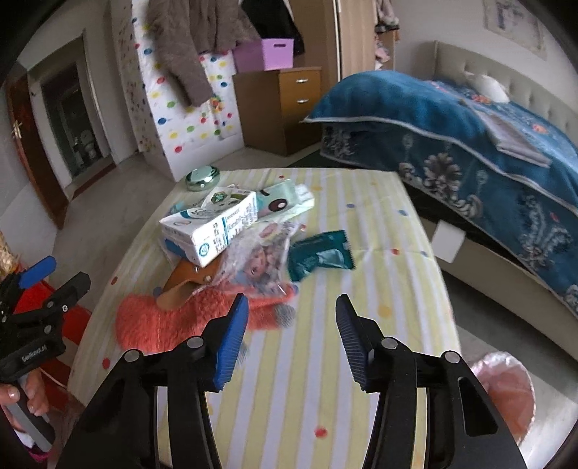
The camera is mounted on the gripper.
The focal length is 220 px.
how far pixel (461,167) from pixel (299,218)
(Unit: centimeters) A rough figure will do. Answer in JSON. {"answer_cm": 36}
Pixel (163,305) to pixel (286,155), how far (centimeters)? A rough figure will do. Answer in JSON. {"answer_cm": 135}
i need the depth for pixel (163,305)
(Unit: centimeters) A rough figure will do. Answer in JSON. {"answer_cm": 19}
From the camera's viewpoint, is pixel (356,70) closer in than pixel (475,220)? Answer in JSON. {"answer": false}
What depth does the camera see pixel (150,79) at (centimeters)? A rough figure will do. Answer in JSON. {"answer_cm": 80}
If I'm looking through this camera, how far away is pixel (286,155) (centimeters)? A rough figure will do. Answer in JSON. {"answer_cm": 137}
How much distance separates the camera from pixel (461,167) (centimeters)? A rough figure will do. Answer in JSON. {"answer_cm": 34}
